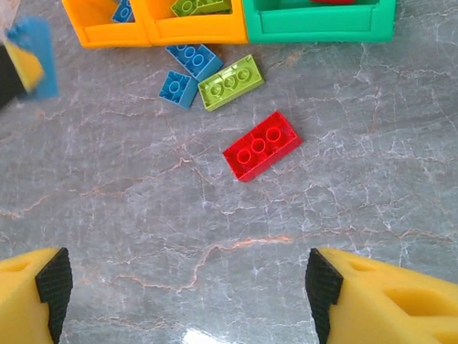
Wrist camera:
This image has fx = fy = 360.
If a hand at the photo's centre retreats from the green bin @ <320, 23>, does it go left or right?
left
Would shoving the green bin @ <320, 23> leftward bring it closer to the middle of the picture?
yes
